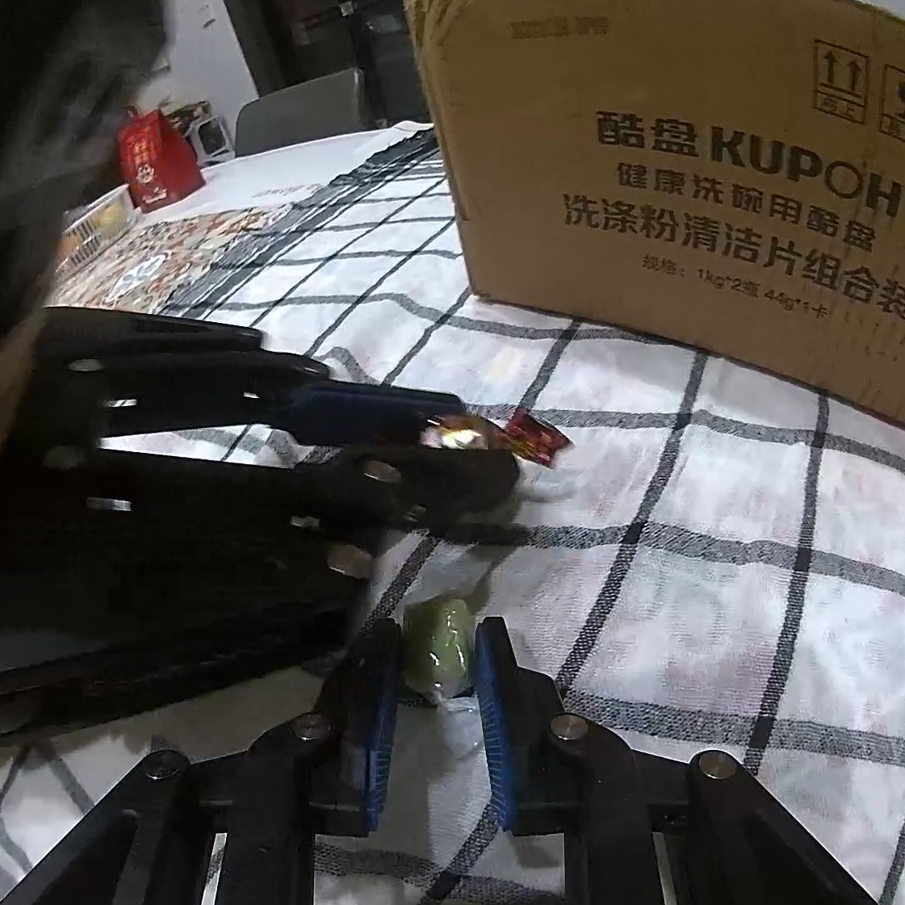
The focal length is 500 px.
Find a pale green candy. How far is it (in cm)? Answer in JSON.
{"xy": [437, 628], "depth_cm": 12.0}
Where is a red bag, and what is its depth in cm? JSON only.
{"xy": [158, 162], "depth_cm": 59.8}
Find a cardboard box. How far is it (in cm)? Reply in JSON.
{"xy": [782, 177], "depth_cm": 10.0}
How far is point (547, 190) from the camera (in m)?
0.154
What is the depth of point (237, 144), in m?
0.771
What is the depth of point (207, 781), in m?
0.067
